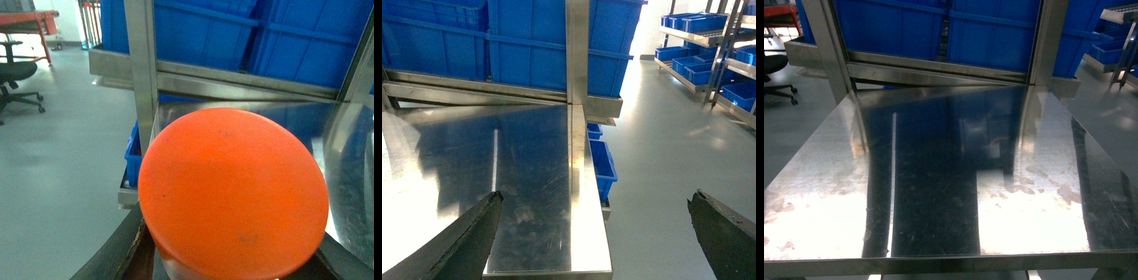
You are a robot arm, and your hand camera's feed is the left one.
* **point-to-point distance point (x=140, y=154)–the capacitor at pixel (x=234, y=192) (inches):** 37.7
* **viewer distance to point (x=289, y=184) (inches):** 2.4
* **distance camera to point (x=140, y=154) (inches):** 39.1
